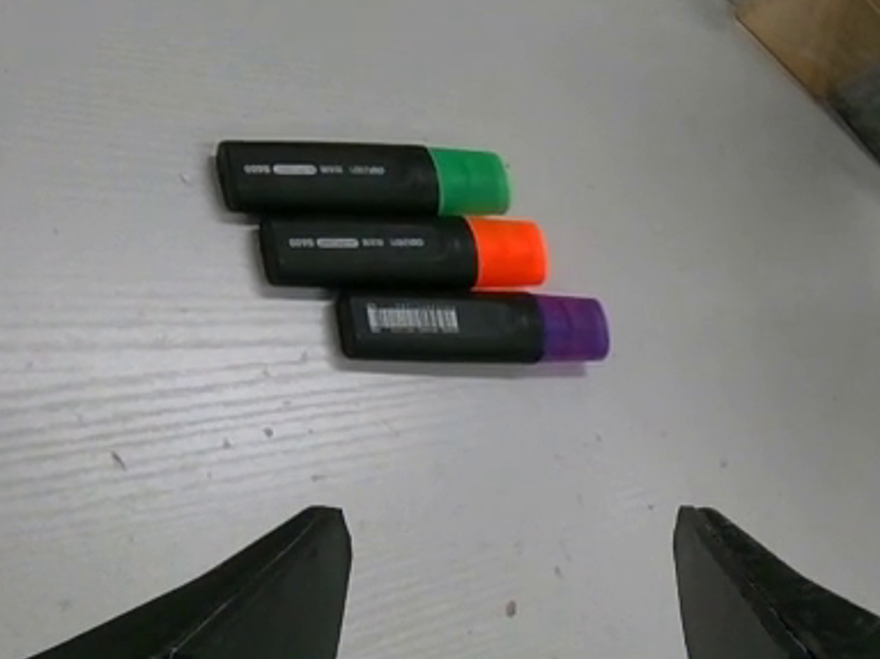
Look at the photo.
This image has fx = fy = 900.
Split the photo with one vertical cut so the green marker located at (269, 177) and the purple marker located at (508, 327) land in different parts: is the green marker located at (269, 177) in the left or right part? left
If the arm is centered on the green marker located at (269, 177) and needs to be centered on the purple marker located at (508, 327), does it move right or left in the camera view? right
